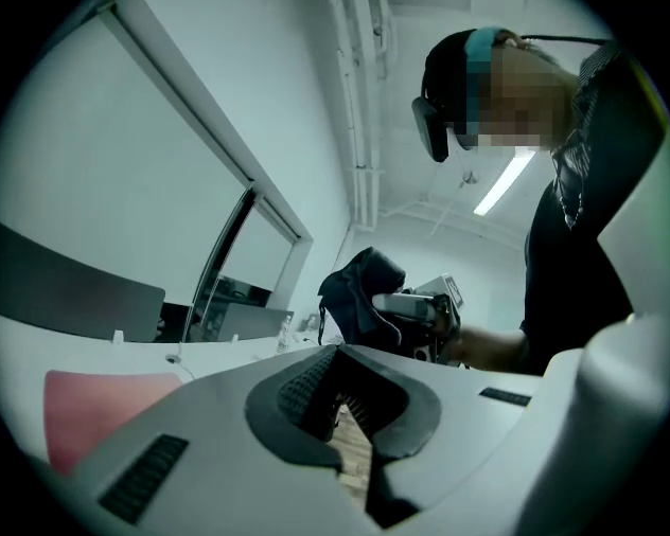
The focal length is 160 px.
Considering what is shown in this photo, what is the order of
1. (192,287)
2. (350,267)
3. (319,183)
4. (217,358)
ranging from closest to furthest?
(350,267) < (217,358) < (192,287) < (319,183)

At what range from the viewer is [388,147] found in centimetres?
185.9

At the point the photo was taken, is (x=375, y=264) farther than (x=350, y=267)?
No

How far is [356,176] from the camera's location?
1.768 metres

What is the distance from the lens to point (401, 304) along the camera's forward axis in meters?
0.177

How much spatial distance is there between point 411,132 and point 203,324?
2.826 m

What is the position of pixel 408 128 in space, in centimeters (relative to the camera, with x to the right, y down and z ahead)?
(90.4, -171.7, 149.9)

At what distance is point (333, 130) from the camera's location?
1319mm

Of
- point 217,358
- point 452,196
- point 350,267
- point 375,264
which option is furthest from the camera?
point 452,196

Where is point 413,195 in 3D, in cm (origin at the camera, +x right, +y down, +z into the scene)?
(138.9, -128.3, 251.7)

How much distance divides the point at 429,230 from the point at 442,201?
567 millimetres

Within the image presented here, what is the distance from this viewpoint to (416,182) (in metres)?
2.251

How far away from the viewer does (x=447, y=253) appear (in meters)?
2.518

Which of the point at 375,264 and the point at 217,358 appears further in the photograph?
the point at 217,358

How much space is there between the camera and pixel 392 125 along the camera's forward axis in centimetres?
153.7

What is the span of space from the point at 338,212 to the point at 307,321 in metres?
1.463

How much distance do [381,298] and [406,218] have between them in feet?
10.263

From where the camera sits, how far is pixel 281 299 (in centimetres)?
148.1

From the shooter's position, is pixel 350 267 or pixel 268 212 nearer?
pixel 350 267

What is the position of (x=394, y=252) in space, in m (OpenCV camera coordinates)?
(1.039, -0.269, 2.674)

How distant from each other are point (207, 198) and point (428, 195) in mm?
2938

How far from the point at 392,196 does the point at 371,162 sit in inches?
54.41

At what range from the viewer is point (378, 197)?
2857mm
